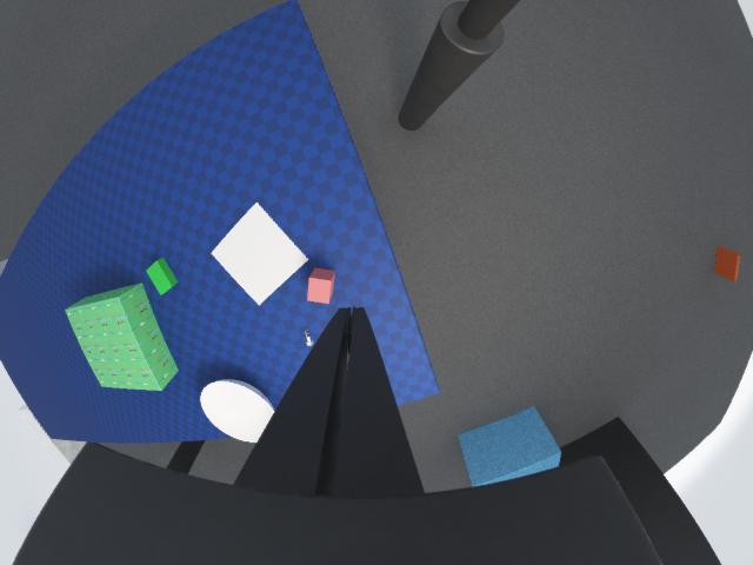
The depth of the block @ (161, 276) is 0.384m.
To bring the tool in line with the tile @ (259, 254), nudge it left.
Reaching point (265, 166) means the fingers travel 0.132m to the left, 0.075m up and 0.274m forward.
